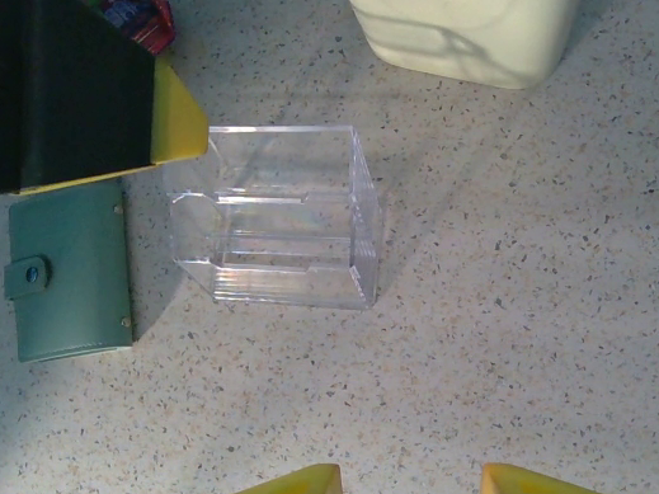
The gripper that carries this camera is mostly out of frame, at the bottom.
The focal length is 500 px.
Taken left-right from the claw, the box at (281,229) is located 3 in to the left.
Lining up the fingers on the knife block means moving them 1 in to the right and 3 in up.
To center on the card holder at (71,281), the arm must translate left.
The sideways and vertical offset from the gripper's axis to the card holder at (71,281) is 8 in to the left and 2 in down.
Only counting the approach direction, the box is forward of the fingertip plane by 9 in.
